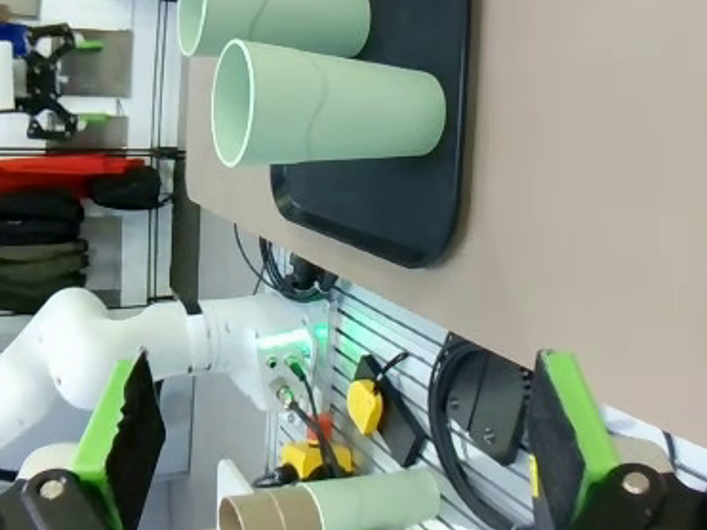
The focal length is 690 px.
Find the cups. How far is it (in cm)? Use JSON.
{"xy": [326, 103], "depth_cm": 45.7}
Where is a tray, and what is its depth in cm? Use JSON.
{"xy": [446, 20], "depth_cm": 50.7}
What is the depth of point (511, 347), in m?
0.44
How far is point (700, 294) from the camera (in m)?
0.31
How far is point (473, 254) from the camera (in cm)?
48.3
